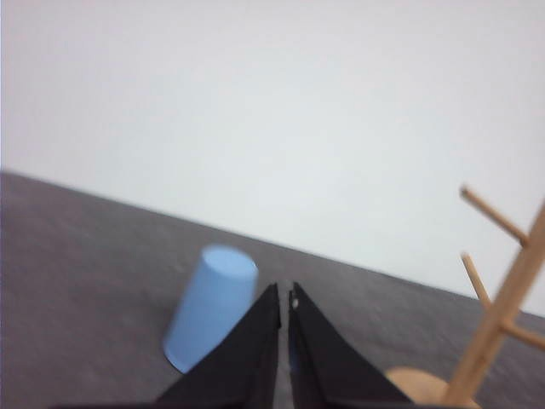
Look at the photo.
Camera distance of the spot at pixel [165, 127]? A rough figure will do. Don't use digits.
Twenty-eight inches

Verify: the spot at pixel [176, 76] has smaller depth from the camera than the spot at pixel [194, 305].
Nope

Distance of the spot at pixel [31, 139] from the lens? A rough figure will do. Don't use digits.
Twenty-seven inches

distance camera the spot at pixel [220, 264]
A rough figure will do. Don't use digits.
Fifteen inches

